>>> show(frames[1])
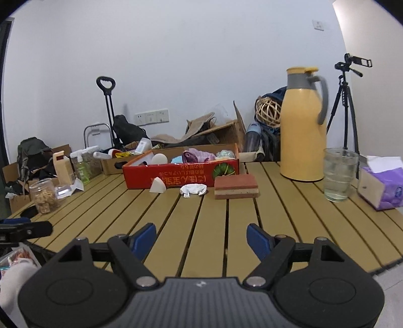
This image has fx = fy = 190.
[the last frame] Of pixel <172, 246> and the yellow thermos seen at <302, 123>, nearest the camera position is pixel <172, 246>.
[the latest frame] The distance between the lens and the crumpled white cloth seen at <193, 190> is 46.3 centimetres.
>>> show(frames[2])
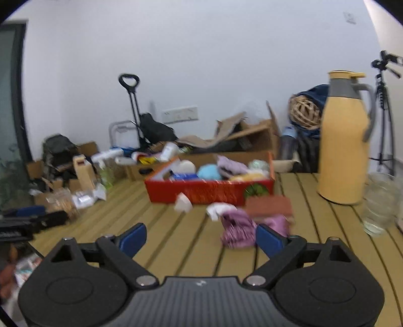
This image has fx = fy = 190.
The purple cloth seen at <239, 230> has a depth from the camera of 30.7 centimetres.
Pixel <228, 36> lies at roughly 89.0 centimetres from the camera.
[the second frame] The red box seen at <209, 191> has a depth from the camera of 43.2 centimetres.
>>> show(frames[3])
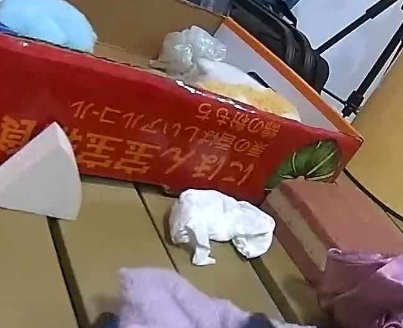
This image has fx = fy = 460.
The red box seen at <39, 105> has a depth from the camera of 19.6 centimetres.
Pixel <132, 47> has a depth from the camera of 44.0 centimetres.
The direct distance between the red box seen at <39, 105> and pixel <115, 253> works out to 7.6 centimetres.
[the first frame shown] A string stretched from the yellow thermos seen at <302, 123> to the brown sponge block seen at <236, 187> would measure 23.8 centimetres.
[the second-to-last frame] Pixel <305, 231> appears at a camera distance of 30.9 centimetres.
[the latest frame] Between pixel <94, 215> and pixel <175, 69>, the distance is 22.4 centimetres.
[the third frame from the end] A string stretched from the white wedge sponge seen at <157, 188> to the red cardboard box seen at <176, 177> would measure 5.7 centimetres.
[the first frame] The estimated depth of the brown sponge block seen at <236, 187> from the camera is 40.2 centimetres.
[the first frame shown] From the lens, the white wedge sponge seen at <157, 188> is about 48.0 centimetres away.
